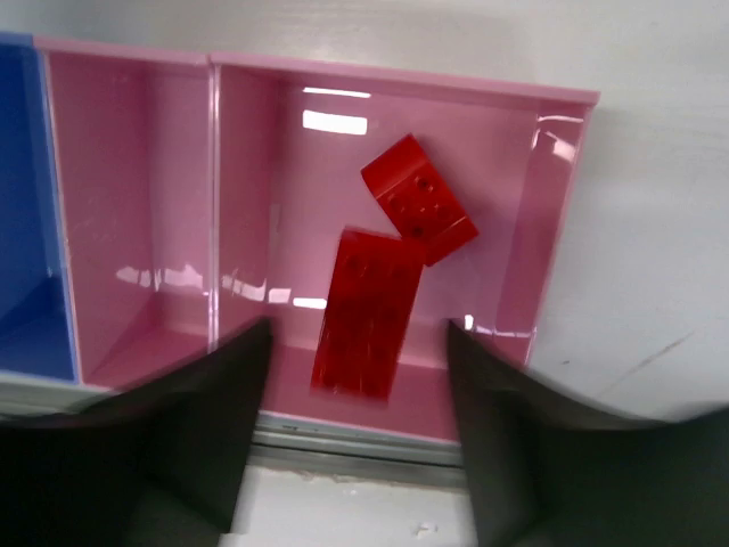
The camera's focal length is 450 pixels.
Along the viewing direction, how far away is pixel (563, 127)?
0.189 m
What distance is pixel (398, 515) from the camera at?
0.320 m
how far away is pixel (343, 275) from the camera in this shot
0.162 m
